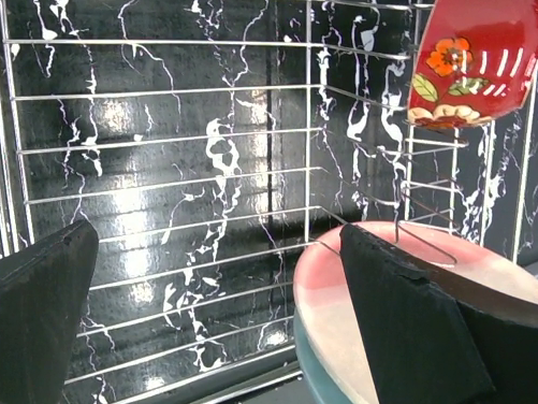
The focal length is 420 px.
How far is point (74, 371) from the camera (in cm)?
29.4
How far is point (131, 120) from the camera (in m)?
0.281
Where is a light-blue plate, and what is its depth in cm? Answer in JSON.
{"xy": [335, 403], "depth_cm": 23.8}
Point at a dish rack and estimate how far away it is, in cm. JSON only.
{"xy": [247, 174], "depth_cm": 32.5}
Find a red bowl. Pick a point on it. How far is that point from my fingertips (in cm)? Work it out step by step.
Where the fingertips would meet: at (220, 230), depth: about 14.9 cm
Red bowl: at (490, 26), depth: about 25.3 cm
Ahead = object depth - fingertip depth = 25.3 - 14.9 = 10.4 cm
Right of the fingertips: about 16.3 cm
Down from the fingertips: about -11.1 cm
Straight-line distance = sqrt(ahead^2 + right^2 + down^2) = sqrt(10.4^2 + 16.3^2 + (-11.1)^2) = 22.3 cm
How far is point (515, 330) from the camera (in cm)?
6.1
